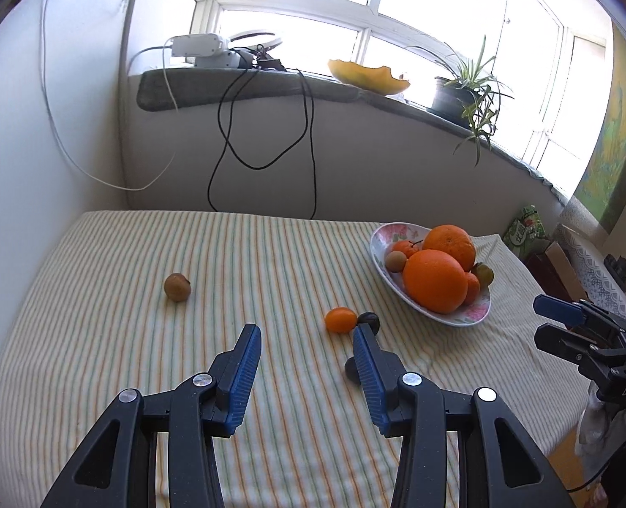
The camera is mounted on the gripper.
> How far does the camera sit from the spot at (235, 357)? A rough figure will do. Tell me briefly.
It's about 8 centimeters away.
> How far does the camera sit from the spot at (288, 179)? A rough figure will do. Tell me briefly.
It's about 52 centimeters away.
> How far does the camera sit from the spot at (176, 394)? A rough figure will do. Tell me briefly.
It's about 6 centimeters away.
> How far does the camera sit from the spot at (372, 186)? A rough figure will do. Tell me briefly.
It's about 57 centimeters away.
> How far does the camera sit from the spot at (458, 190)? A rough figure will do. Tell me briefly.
It's about 62 centimeters away.
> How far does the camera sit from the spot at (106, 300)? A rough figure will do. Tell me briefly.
It's about 19 centimeters away.
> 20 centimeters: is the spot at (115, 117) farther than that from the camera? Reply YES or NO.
YES
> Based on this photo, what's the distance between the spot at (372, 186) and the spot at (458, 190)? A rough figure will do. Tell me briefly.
Somewhere around 27 centimeters.
